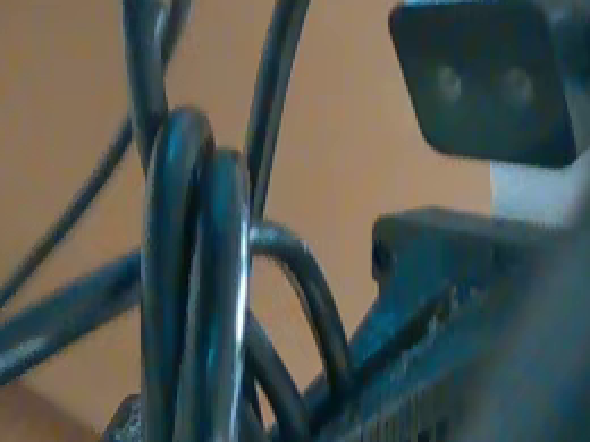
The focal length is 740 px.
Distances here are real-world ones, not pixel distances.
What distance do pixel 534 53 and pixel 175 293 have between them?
11.1cm

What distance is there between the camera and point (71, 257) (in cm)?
85.3

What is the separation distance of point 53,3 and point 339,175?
382mm

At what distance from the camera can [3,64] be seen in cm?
80.5

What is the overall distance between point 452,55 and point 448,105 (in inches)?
0.54

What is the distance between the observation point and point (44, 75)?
0.811 metres

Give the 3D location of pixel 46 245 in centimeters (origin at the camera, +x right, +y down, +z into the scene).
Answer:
(-29.4, 3.0, 84.4)

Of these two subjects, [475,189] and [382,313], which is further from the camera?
[475,189]

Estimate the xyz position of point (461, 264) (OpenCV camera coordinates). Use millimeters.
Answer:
(38, 10, 180)

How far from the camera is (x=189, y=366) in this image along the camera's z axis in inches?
2.81

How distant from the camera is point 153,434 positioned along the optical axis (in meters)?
0.070

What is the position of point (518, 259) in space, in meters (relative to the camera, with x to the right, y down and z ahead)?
(0.049, 0.008, 0.172)

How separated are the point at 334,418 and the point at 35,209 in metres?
0.761

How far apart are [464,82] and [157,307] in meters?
0.120

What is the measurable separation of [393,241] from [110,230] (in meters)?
0.696

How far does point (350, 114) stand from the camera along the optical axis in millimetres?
848

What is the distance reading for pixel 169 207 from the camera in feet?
0.262

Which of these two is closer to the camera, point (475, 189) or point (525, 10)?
point (525, 10)

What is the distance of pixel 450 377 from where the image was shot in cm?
14.9

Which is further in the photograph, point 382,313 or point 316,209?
point 316,209

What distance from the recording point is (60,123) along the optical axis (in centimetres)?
82.2
